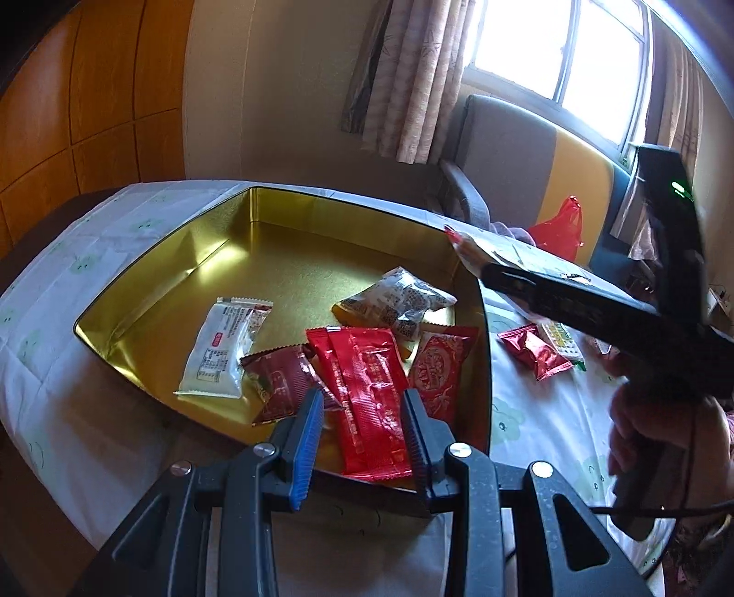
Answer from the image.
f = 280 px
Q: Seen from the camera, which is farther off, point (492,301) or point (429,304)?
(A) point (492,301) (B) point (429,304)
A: A
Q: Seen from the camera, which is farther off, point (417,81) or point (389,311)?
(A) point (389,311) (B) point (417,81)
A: B
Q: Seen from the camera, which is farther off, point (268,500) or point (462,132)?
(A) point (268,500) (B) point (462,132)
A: B
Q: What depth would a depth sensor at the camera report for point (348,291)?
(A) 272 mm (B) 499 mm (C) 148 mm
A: A
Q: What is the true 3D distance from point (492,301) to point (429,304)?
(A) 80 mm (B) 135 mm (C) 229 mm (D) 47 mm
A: B
